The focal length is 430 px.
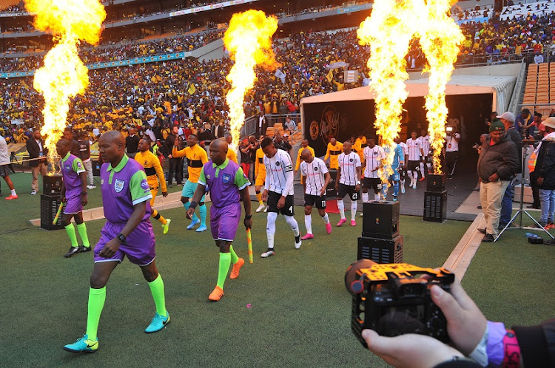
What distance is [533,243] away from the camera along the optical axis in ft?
23.4

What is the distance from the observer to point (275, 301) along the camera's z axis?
501 cm

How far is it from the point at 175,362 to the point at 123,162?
73.8 inches

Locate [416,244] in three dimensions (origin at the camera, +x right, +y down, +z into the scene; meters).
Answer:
(2.44, 1.06, 7.57)

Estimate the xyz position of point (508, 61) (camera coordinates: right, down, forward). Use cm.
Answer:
(1180, -625, 2192)

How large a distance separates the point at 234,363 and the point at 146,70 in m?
38.0

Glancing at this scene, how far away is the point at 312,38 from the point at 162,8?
2485 centimetres

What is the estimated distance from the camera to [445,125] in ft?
58.4

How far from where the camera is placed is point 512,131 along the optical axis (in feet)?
25.7

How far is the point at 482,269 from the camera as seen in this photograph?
19.4 ft

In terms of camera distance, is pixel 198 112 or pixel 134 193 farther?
pixel 198 112

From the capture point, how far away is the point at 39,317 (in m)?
4.69

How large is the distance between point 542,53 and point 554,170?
18136mm

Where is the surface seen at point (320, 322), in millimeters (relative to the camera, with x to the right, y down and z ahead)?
(438, 1428, 4422)

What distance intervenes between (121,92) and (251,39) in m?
16.7

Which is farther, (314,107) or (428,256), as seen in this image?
(314,107)

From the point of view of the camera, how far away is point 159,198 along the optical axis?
40.4 feet

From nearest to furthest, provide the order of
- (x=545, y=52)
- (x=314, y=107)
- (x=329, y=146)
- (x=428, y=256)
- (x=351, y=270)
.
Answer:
(x=351, y=270), (x=428, y=256), (x=329, y=146), (x=314, y=107), (x=545, y=52)

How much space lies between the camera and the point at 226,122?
20922mm

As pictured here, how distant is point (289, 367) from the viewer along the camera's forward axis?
3537mm

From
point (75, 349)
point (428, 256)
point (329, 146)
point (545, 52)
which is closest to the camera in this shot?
point (75, 349)

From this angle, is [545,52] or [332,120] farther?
[545,52]

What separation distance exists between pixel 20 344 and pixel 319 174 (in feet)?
18.6
